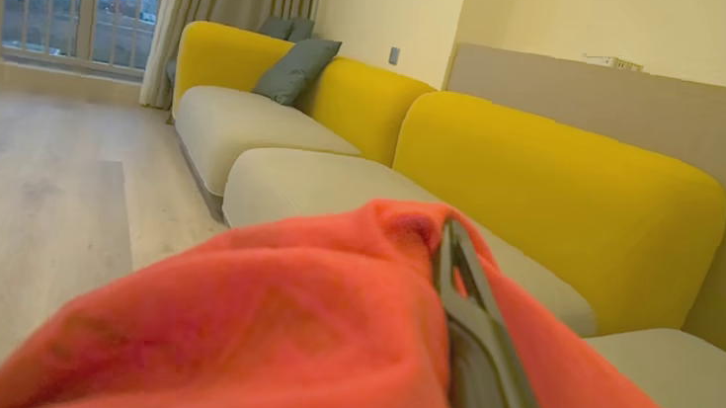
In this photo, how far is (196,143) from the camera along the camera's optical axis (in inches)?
86.46

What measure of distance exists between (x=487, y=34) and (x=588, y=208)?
4.666 ft

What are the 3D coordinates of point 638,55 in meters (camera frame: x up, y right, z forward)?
(0.539, 1.011, 1.663)

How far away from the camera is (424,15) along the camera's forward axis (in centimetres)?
241.0

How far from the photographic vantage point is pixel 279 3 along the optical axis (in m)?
3.706

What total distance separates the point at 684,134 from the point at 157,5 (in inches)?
144.23

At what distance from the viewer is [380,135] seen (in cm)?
201.2

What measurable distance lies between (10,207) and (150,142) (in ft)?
3.509

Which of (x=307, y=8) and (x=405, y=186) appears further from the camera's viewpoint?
(x=307, y=8)

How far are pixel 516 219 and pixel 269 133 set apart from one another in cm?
100.0

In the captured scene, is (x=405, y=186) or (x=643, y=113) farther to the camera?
(x=405, y=186)

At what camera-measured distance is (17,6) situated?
3.389 m

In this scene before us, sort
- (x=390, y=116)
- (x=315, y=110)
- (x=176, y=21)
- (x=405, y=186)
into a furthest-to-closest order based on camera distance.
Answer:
(x=176, y=21)
(x=315, y=110)
(x=390, y=116)
(x=405, y=186)

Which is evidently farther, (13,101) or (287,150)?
(13,101)

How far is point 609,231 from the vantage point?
3.416ft

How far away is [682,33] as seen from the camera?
60.13 inches

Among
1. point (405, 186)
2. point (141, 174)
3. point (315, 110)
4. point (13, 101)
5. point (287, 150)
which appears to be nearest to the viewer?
point (405, 186)

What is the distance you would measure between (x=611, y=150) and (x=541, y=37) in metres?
1.178

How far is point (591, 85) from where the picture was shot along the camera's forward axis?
1.389 m

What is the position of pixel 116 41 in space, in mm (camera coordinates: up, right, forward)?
(1168, -1761, 3692)

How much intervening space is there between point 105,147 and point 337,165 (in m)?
1.487

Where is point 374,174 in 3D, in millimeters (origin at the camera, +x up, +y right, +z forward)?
(91, 41, 1564)

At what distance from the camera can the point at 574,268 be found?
1.115 meters
